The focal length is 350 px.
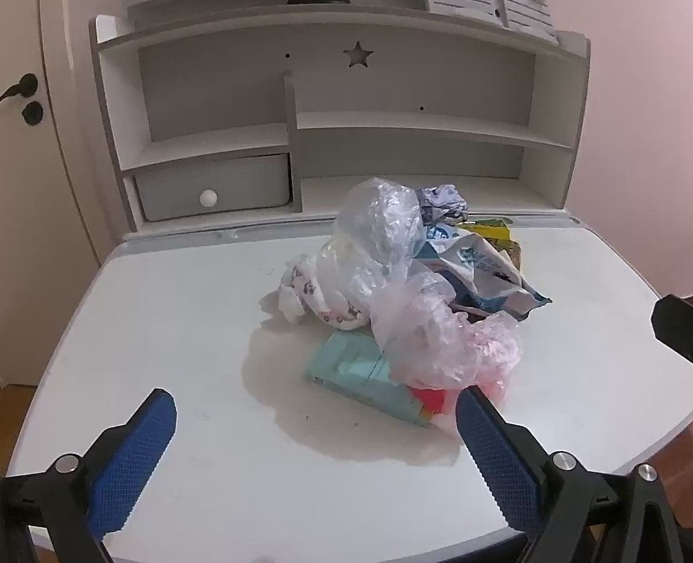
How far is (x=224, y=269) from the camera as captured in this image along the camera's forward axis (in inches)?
14.96

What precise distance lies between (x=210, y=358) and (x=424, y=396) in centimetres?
17.9

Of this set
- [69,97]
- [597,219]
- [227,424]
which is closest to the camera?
[227,424]

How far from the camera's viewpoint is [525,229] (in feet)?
1.59

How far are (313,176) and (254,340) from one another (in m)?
0.39

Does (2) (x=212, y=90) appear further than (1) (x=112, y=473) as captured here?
Yes

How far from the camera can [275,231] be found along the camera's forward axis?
454 millimetres

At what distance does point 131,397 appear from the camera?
0.770ft

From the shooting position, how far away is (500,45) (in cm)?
49.5

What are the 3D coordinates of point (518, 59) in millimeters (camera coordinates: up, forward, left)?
(432, 513, -348)

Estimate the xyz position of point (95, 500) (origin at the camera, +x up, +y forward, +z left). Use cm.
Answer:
(-4.9, 5.0, 5.5)

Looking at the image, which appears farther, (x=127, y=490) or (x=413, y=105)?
(x=413, y=105)

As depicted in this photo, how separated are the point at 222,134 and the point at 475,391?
534mm

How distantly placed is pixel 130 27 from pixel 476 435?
2.116ft

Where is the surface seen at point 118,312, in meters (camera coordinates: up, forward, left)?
(-0.032, 0.314, 0.245)

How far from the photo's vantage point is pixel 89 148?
19.50 inches

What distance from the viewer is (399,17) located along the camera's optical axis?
1.158 feet

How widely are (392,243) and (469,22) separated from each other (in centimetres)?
38.7

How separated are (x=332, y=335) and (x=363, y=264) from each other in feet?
0.28

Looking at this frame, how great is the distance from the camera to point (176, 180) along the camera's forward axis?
44.0 cm

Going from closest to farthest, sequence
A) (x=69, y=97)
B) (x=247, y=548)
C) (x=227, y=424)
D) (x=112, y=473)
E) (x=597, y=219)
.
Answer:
(x=112, y=473), (x=247, y=548), (x=227, y=424), (x=69, y=97), (x=597, y=219)

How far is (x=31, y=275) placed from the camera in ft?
2.01

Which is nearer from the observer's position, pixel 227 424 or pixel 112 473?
pixel 112 473
